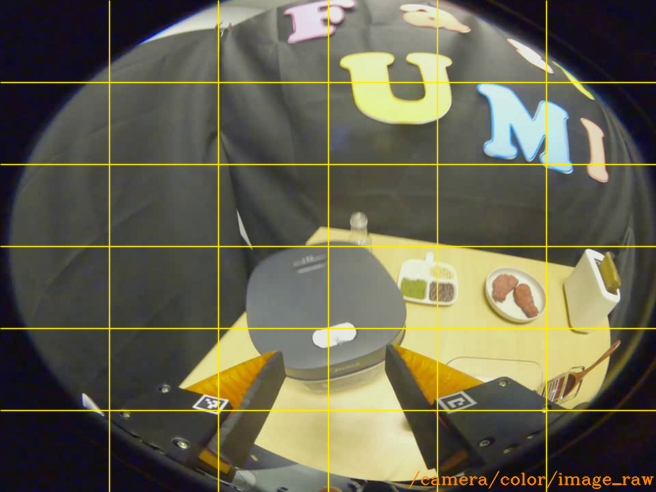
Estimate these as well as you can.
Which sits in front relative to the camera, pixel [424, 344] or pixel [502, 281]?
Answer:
pixel [424, 344]
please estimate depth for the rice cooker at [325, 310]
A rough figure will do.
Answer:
0.33 m
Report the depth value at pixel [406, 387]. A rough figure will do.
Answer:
0.09 m
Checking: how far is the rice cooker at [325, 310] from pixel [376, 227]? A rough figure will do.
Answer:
0.53 m
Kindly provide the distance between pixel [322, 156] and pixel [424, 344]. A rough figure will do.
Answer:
0.71 m
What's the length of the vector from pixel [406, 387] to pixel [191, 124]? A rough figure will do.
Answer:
0.98 m
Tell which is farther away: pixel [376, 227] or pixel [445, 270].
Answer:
pixel [376, 227]
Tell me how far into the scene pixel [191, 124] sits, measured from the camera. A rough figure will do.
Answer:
0.59 m
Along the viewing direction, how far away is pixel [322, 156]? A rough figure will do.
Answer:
0.70 m
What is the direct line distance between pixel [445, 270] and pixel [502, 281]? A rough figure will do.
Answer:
0.20 m
